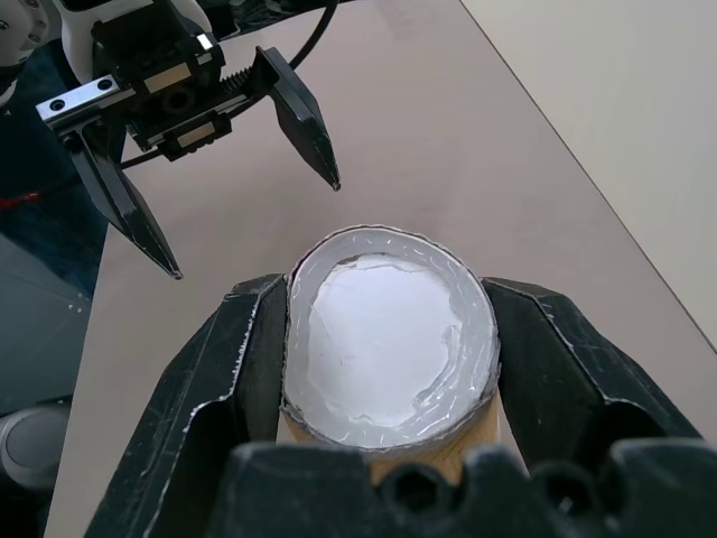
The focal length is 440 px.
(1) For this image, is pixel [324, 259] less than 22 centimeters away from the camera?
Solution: Yes
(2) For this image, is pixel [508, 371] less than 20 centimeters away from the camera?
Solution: Yes
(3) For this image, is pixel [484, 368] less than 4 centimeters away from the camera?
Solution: No
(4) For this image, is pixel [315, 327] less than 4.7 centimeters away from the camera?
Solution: No
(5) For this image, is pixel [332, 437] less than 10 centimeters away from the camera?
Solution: Yes
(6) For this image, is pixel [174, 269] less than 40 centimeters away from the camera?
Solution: Yes
